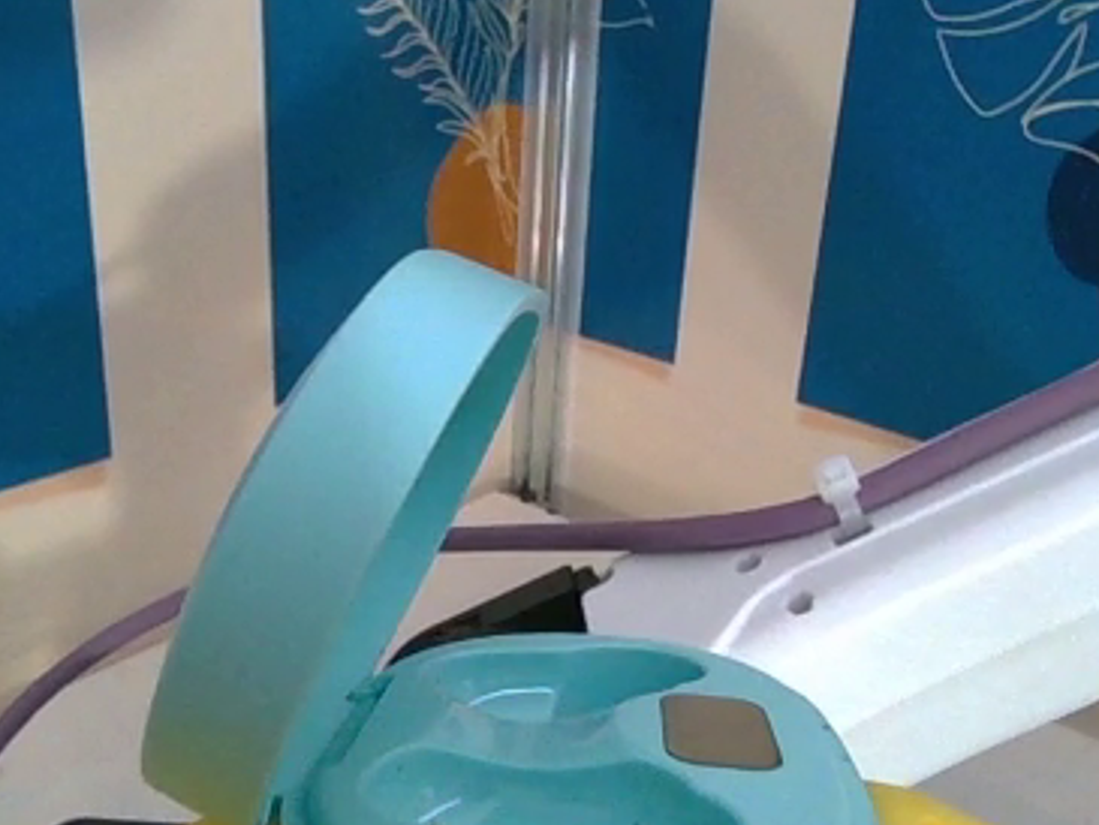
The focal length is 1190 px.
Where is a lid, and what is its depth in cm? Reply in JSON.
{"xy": [356, 483], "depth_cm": 6.8}
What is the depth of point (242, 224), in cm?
75.4
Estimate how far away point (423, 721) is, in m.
0.085
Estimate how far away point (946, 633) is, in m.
0.226
